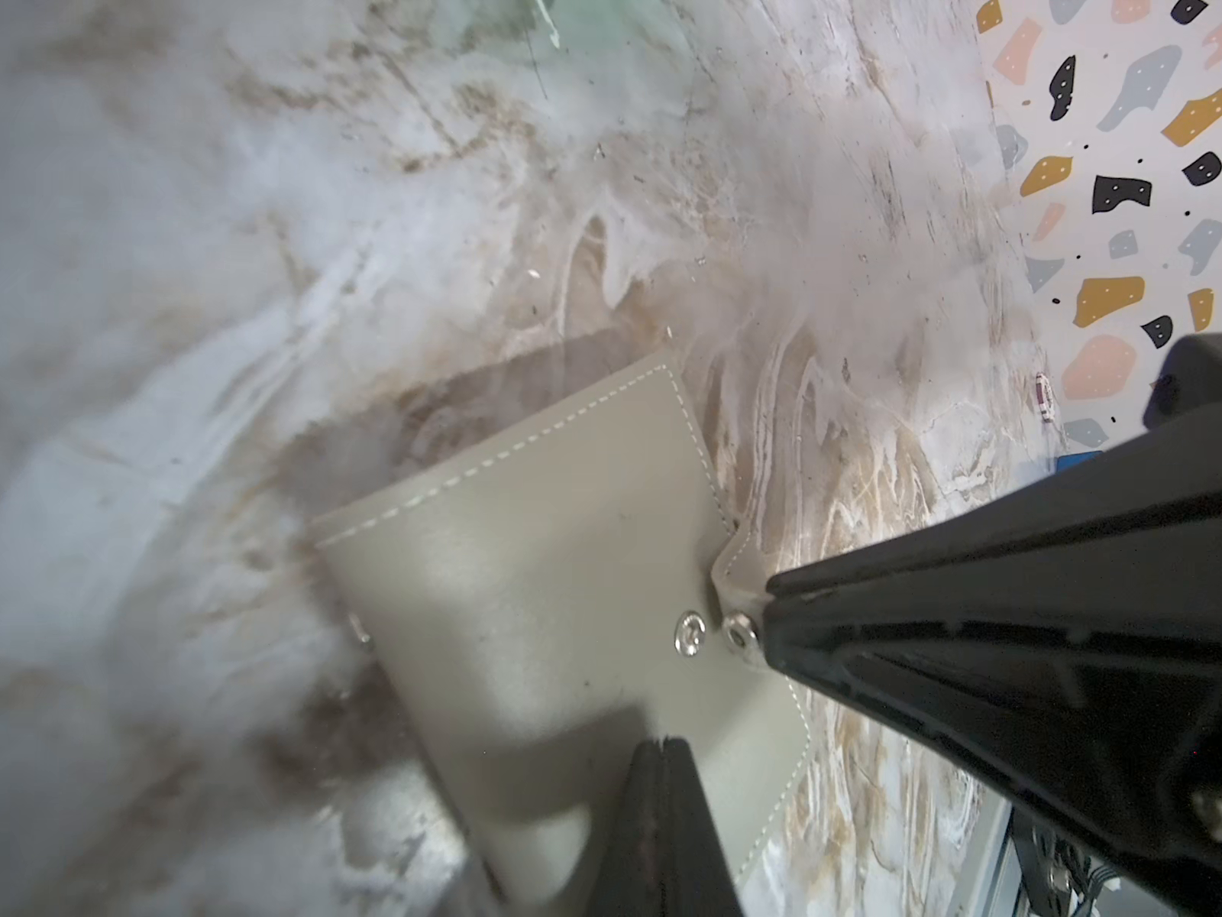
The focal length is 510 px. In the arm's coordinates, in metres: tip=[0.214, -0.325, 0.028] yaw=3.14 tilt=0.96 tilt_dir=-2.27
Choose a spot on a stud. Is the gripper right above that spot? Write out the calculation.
Stud: pixel (690, 635)
Where the gripper would land: (595, 757)
Offset right in the picture: about 0.011 m
Offset up in the picture: about 0.023 m
Picture right, in the arm's axes = (cos(yaw), sin(yaw)) = (cos(3.14), sin(3.14)) = (-1.000, 0.002)
Picture up, in the arm's axes = (-sin(yaw), cos(yaw)) = (-0.002, -1.000)
Move = offset right * picture right + offset up * picture up = 0.011 * (-1.000, 0.002) + 0.023 * (-0.002, -1.000) = (-0.011, -0.023) m
New position = tip + move = (0.214, -0.325) + (-0.011, -0.023) = (0.203, -0.348) m
Distance to move = sqrt((-0.011)^2 + (-0.023)^2) = 0.025 m
Lined up (within 0.02 m)? 0.025 >= 0.02, so no
